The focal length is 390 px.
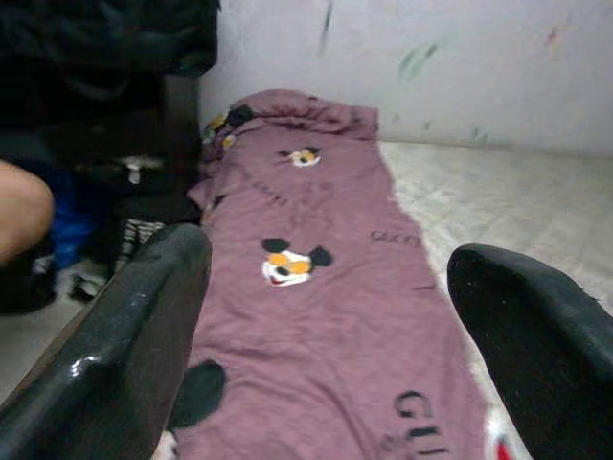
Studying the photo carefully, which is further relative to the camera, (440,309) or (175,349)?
(440,309)

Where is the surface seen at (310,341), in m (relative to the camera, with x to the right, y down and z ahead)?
(0.003, 0.157, 0.543)

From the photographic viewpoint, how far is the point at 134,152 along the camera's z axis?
3.179 ft

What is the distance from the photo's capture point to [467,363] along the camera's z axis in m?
0.549

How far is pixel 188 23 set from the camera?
2.701 ft

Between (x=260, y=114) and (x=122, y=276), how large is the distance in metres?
1.212

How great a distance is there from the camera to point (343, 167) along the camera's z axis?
1.044 m

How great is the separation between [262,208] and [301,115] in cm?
50.1

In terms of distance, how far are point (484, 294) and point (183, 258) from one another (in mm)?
66

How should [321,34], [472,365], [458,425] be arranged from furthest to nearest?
[321,34] → [472,365] → [458,425]

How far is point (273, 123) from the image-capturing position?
4.018 ft

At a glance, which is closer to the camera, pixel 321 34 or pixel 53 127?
pixel 53 127

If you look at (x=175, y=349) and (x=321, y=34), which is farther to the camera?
(x=321, y=34)

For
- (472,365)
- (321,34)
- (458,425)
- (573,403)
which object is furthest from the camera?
(321,34)

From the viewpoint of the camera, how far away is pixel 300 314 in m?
0.595

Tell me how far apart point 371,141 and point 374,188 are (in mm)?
313

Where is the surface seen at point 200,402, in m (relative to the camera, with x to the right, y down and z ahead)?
(-0.130, 0.209, 0.467)

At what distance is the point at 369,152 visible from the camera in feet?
3.772

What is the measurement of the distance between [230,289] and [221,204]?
0.274 m

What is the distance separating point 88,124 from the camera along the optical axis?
2.964 ft

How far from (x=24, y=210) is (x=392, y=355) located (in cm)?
64.1

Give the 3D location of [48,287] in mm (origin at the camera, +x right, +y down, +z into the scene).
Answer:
(-726, 160, 1079)

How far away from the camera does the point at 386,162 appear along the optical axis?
3.905 feet
